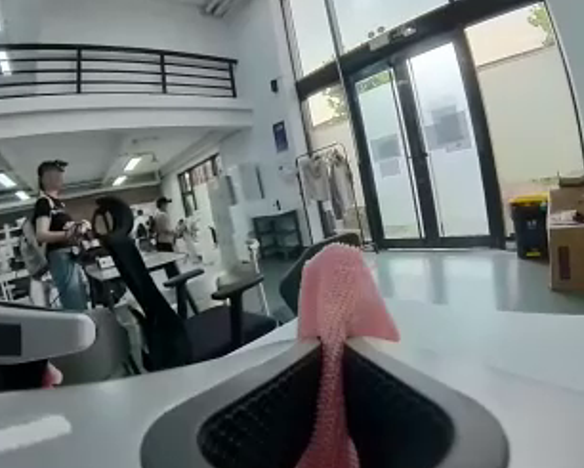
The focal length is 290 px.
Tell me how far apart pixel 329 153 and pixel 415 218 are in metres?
1.348

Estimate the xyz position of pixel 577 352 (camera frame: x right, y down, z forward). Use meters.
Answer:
(0.352, 0.165, 0.257)

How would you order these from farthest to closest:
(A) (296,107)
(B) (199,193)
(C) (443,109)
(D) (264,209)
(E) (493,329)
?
(B) (199,193) → (D) (264,209) → (A) (296,107) → (C) (443,109) → (E) (493,329)

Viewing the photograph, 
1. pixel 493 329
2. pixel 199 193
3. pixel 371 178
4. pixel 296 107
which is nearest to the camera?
pixel 493 329

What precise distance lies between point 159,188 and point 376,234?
5.322 metres

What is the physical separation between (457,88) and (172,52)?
13.631ft

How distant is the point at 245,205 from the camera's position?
15.821ft

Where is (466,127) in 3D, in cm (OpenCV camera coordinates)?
(176.7, -107.3, 248.9)

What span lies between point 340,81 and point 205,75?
7.855 feet

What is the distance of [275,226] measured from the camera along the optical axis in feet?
14.875

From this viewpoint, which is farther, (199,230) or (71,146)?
(199,230)

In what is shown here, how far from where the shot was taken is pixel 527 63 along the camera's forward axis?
6.121 feet

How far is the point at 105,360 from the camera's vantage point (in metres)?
0.920

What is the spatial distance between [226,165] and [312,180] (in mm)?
2453

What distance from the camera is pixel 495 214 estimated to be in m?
2.480

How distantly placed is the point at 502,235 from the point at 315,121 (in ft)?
9.566

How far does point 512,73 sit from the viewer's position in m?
2.000

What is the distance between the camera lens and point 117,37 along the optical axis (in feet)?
11.457

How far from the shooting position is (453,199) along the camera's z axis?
2.810 metres

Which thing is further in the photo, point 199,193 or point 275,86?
point 199,193

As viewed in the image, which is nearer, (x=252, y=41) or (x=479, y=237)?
(x=479, y=237)

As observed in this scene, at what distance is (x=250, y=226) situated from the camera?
15.704ft

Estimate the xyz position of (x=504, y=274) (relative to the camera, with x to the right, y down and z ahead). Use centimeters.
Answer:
(173.1, 37.5, 201.5)
